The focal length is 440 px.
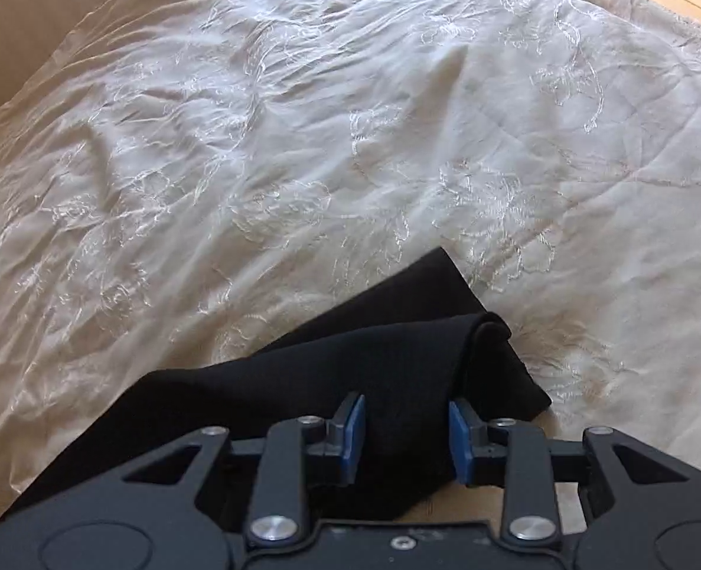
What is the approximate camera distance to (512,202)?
0.21 meters

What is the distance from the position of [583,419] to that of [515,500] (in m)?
0.12

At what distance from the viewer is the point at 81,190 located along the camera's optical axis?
0.38 meters

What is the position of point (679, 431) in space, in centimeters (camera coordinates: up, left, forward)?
(-5.9, -13.0, 13.2)

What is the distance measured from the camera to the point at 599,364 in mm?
160

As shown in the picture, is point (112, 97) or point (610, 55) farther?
point (112, 97)

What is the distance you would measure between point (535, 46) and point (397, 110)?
126mm

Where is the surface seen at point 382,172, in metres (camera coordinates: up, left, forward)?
(0.066, -0.018, 0.252)

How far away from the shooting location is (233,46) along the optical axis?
437 mm

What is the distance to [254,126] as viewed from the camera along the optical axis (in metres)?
0.31

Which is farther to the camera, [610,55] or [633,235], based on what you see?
[610,55]

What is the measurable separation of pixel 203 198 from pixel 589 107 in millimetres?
259

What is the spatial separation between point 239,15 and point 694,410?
0.63 meters

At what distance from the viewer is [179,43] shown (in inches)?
20.51

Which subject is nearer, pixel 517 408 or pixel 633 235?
pixel 517 408

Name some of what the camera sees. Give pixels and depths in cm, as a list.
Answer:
- wrinkled beige bedspread [333,144]: 27.5 cm

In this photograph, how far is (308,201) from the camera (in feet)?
0.83

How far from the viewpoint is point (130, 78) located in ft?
1.65
